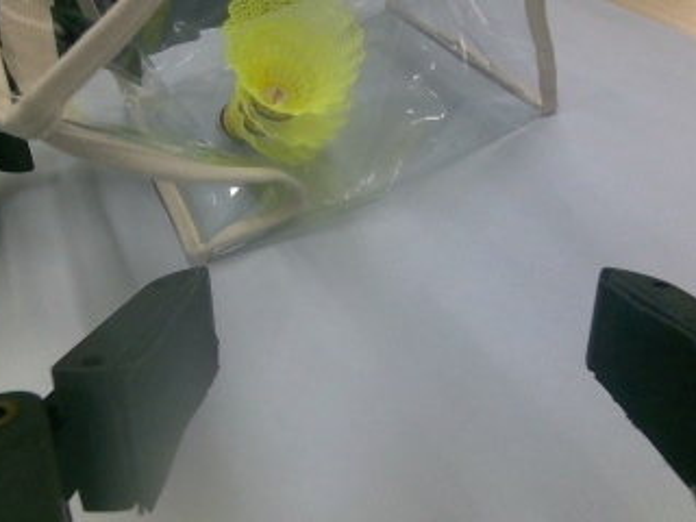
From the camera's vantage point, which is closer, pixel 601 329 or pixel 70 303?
pixel 601 329

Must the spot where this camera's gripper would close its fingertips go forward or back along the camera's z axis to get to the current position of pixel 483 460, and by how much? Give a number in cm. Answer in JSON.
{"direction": "forward", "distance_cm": 6.8}

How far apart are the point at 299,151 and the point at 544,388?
0.577 feet

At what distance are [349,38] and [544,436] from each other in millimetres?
200

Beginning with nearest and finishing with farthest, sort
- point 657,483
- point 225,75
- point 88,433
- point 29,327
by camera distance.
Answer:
point 88,433 → point 657,483 → point 29,327 → point 225,75

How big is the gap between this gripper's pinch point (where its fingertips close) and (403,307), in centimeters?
11.8

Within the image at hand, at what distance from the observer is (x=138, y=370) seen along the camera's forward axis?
2.60 inches

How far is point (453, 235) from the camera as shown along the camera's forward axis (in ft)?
0.82

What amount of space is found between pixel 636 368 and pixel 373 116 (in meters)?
0.28

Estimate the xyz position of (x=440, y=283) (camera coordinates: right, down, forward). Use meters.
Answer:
(0.046, 0.011, 0.234)

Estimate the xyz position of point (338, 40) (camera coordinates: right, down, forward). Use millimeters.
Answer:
(-5, -108, 231)

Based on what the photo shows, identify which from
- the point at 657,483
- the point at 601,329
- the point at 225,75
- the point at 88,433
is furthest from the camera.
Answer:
the point at 225,75

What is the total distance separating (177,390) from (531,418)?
155 mm

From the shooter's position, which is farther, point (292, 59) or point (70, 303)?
point (70, 303)

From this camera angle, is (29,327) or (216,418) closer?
(216,418)

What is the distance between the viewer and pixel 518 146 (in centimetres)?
28.8

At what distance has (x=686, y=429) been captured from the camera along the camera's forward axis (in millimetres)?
71

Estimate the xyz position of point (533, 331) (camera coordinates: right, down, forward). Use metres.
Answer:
(0.084, 0.032, 0.211)

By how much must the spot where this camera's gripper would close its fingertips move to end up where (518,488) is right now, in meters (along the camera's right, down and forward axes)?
(0.052, 0.078, 0.061)

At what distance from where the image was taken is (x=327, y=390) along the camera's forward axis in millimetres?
208

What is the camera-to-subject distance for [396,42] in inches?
15.15

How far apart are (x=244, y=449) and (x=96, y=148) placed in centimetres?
12.8

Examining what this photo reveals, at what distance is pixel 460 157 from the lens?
290 millimetres

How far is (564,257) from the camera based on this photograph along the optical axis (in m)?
0.23

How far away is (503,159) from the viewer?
283 millimetres

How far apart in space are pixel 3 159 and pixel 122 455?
0.20 metres

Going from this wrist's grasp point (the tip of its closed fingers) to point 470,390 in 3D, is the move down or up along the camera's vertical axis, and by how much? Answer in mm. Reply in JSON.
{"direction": "down", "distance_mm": 48}
